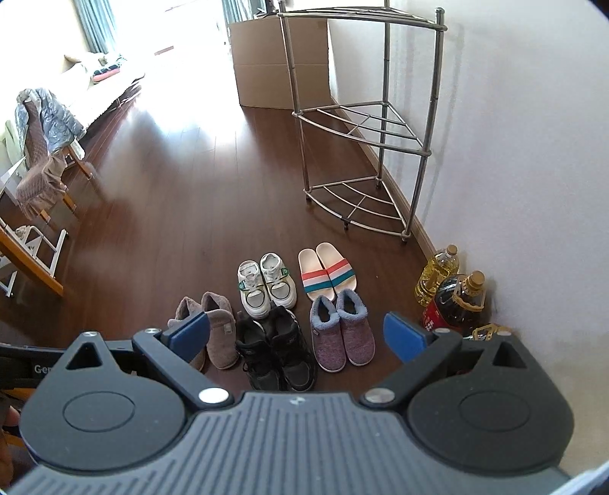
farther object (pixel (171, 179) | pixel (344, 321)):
pixel (171, 179)
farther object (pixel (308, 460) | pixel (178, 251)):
pixel (178, 251)
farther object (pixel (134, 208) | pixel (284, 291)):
pixel (134, 208)
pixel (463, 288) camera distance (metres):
0.656
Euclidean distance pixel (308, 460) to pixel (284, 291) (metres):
0.963
